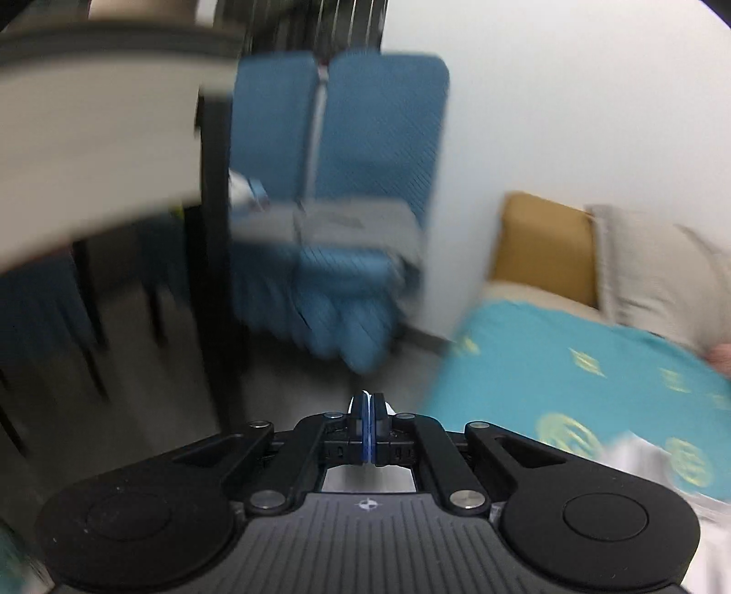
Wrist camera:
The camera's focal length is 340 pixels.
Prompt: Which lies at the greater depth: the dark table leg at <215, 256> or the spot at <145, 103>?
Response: The farther one is the dark table leg at <215, 256>.

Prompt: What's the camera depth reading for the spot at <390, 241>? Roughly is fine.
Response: 26 inches.

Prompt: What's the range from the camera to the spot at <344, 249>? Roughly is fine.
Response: Its depth is about 24 inches.

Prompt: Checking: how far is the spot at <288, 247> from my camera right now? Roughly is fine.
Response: About 24 inches.

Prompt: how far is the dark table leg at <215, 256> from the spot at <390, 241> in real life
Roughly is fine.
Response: It comes to 14 inches.

